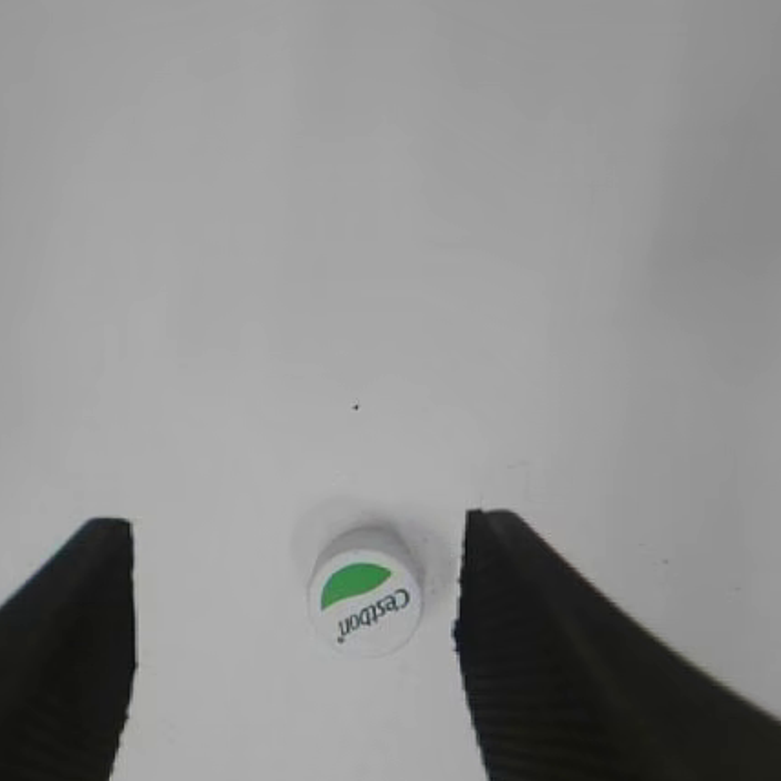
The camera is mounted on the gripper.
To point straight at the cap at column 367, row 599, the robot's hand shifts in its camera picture down.
